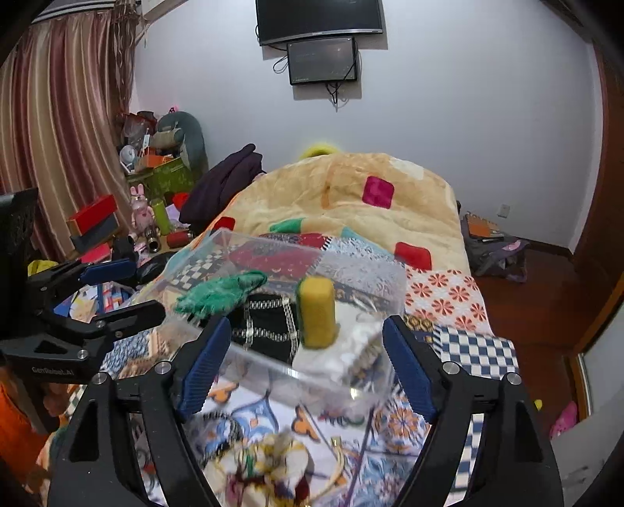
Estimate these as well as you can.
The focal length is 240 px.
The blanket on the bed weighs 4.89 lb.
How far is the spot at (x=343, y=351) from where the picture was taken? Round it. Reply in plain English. 20 cm.
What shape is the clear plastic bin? Rectangular, open-topped box
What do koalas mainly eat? Eucalyptus leaves
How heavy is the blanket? 4.89 lb
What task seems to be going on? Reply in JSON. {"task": "handling a clear plastic bin of household items on a bed"}
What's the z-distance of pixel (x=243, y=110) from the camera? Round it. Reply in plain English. 137 cm.
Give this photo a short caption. Gripper arms around a clear bin on a bed
